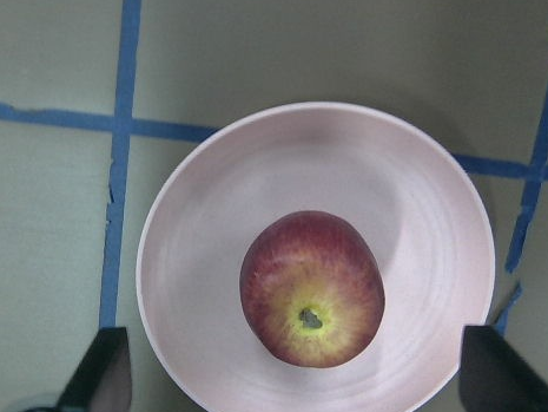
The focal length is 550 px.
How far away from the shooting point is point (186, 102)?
0.30m

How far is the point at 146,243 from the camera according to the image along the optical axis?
0.29 meters

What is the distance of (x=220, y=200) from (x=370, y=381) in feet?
0.47

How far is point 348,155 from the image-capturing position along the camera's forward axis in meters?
0.31

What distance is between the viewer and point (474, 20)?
302mm

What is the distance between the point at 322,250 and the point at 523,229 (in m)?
0.14

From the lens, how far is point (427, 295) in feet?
1.08

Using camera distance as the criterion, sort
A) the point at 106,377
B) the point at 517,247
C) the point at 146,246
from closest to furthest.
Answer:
the point at 106,377 → the point at 146,246 → the point at 517,247

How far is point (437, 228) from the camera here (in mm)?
316

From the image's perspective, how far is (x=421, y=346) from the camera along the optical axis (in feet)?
1.08

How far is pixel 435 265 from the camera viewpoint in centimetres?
32.3

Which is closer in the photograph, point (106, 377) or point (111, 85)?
point (106, 377)

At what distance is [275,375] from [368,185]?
129mm

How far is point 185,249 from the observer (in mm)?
313

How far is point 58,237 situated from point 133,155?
0.07 meters

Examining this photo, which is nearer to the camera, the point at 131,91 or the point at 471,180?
the point at 131,91

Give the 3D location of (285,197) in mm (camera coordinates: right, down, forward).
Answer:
(7, -5, 313)

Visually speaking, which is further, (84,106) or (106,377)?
(84,106)

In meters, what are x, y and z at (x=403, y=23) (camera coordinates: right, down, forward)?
(0.070, -0.098, 0.300)

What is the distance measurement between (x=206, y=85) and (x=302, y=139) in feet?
0.20

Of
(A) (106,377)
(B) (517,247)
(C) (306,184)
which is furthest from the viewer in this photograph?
(B) (517,247)

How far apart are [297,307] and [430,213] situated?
10.4 centimetres

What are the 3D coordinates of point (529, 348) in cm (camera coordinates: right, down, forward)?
(16.0, 8.9, 35.0)
